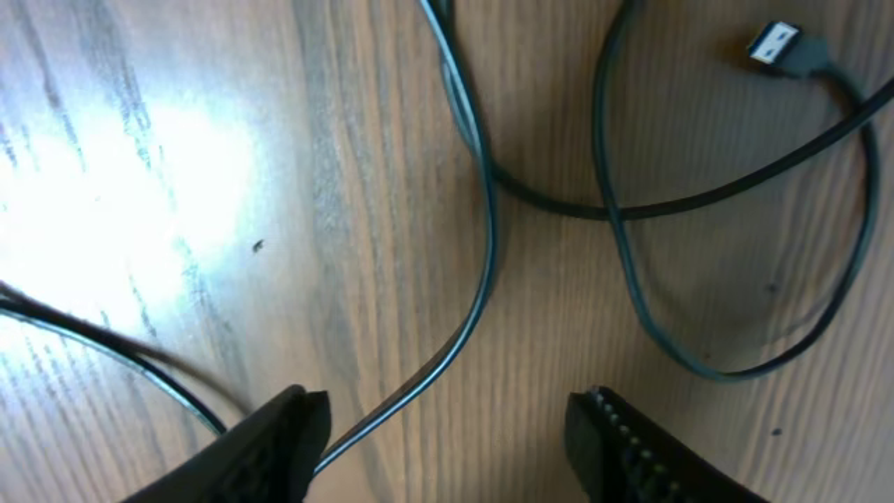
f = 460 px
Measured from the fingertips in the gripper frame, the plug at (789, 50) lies 4.9 inches to the right, 2.6 inches up and 4.3 inches forward.
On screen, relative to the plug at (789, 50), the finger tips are lower.
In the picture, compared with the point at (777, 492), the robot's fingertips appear higher.
